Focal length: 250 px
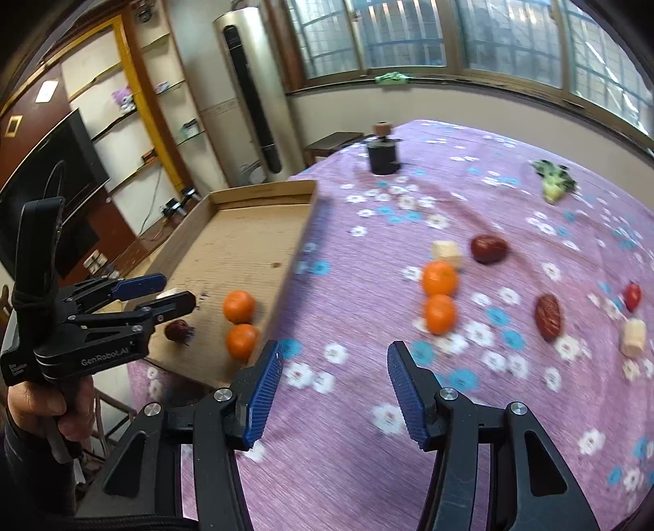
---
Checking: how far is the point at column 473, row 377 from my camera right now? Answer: 16.5 cm.
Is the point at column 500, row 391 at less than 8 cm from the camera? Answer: No.
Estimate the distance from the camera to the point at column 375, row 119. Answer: 138.4 cm.
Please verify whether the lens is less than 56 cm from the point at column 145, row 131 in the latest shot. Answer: No.
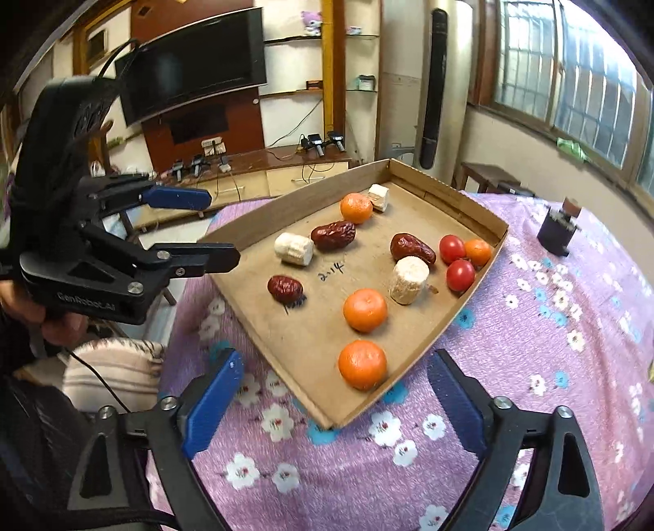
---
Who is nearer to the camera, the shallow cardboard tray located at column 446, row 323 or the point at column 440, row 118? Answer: The shallow cardboard tray located at column 446, row 323.
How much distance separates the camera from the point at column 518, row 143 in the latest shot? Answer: 112.5 cm.
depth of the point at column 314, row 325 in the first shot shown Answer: 23.1 cm.
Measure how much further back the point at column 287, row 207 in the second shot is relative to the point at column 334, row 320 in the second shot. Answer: 6.9 cm.
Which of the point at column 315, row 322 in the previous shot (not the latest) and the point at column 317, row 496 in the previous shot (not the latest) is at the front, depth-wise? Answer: The point at column 317, row 496 in the previous shot (not the latest).
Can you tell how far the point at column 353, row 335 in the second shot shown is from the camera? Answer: 19.8 cm.
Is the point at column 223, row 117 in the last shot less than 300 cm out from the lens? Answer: Yes.
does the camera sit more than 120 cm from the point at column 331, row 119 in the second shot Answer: Yes.
